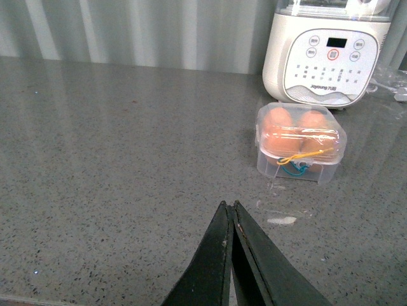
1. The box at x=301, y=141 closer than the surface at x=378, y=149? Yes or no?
Yes.
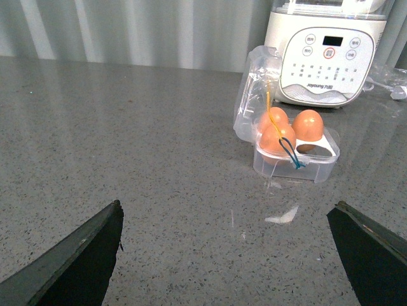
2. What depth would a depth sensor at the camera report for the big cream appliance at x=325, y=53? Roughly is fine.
44 cm.
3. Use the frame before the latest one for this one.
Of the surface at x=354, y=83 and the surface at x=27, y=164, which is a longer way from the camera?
The surface at x=354, y=83.
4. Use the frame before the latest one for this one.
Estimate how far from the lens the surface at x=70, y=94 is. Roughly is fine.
54 cm.
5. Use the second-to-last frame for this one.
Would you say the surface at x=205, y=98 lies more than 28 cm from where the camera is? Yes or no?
Yes.
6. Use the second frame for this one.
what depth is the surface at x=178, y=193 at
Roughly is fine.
29 cm.
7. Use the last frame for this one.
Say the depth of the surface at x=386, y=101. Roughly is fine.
60 cm.
